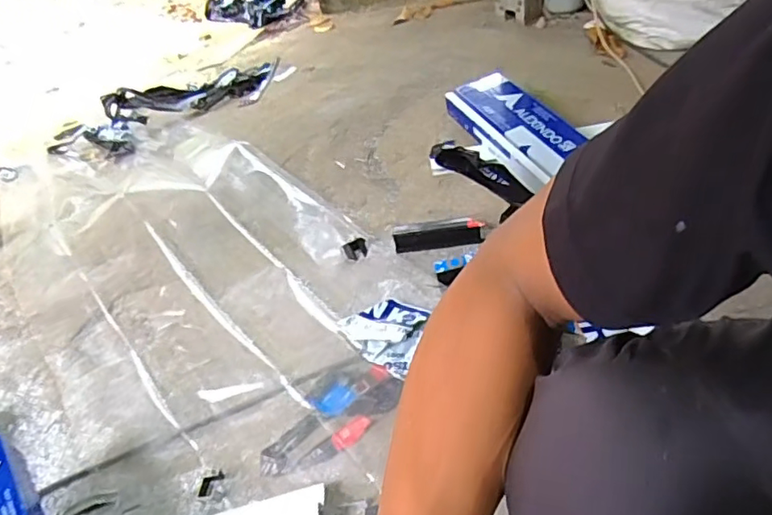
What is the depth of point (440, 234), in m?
0.898
